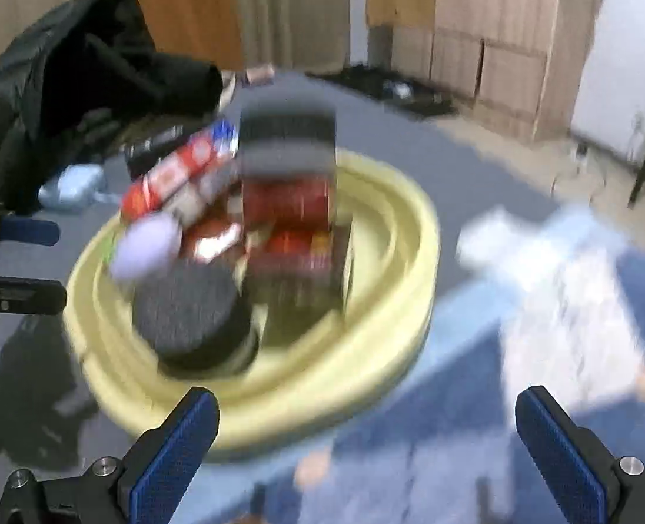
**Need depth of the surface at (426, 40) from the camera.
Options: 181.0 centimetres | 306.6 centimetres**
181.0 centimetres

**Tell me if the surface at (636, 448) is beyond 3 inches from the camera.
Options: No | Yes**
Yes

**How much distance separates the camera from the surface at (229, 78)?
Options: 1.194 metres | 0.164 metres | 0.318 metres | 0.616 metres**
0.616 metres

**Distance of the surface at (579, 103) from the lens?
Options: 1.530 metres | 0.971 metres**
1.530 metres

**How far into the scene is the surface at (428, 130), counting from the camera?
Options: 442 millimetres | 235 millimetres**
442 millimetres

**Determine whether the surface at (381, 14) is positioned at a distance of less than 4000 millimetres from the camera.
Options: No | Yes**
Yes

